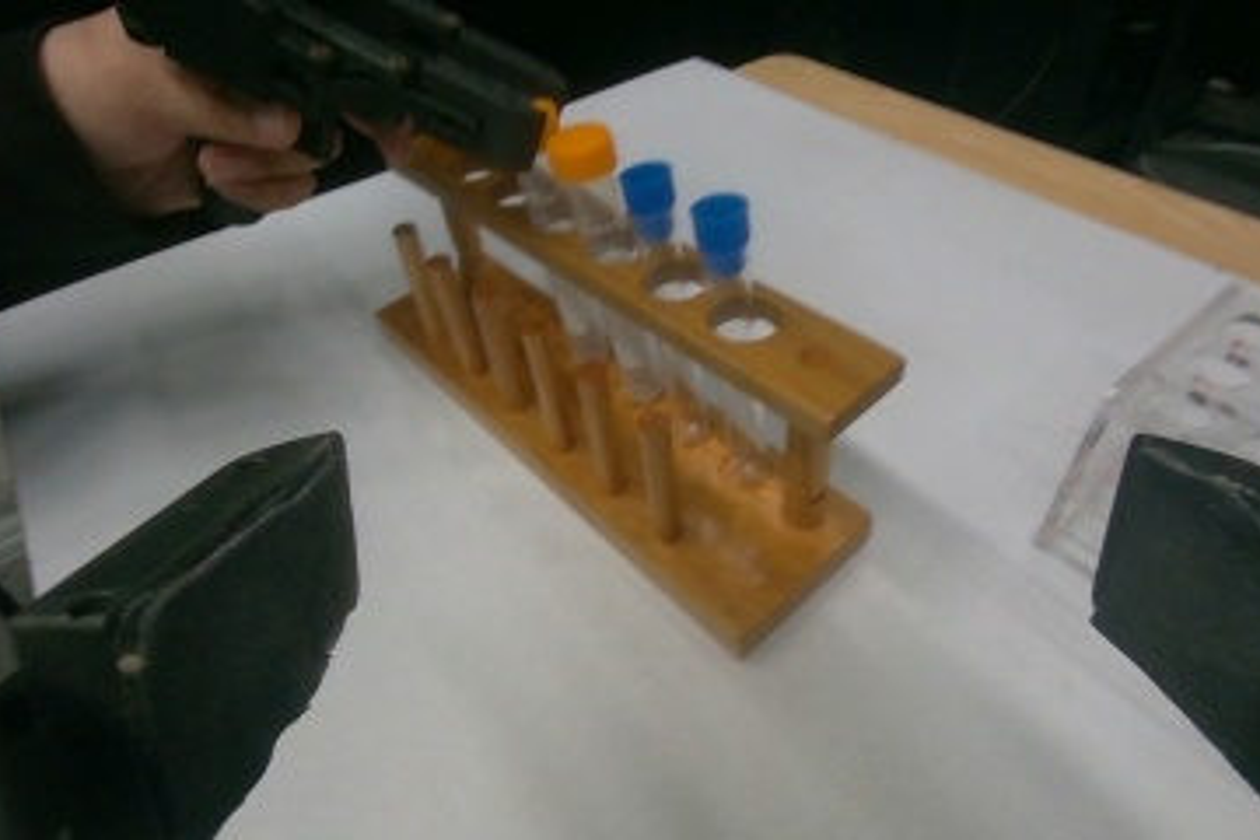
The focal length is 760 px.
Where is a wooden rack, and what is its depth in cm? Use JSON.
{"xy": [736, 544], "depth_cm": 25.7}
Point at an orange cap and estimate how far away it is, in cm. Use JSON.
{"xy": [579, 148], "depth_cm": 23.1}
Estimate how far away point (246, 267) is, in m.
0.438
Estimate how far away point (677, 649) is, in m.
0.248
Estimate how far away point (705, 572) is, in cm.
25.1
